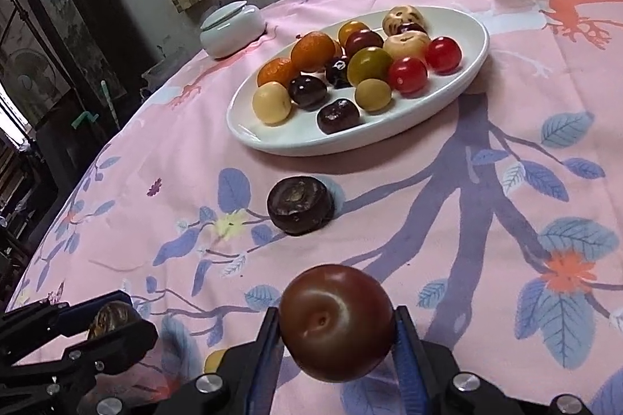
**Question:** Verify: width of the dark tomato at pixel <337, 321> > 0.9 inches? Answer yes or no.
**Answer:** Yes

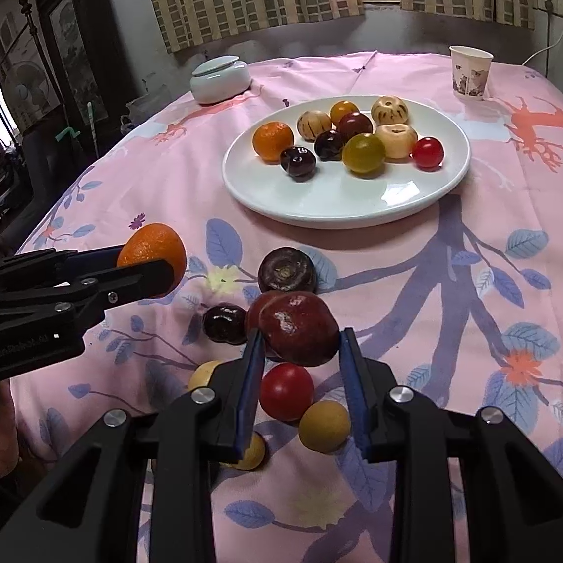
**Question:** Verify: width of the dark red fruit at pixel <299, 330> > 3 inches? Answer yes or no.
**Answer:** No

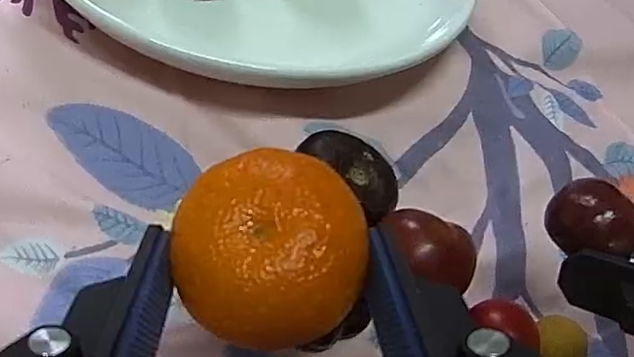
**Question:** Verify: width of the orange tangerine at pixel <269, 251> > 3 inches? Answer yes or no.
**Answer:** No

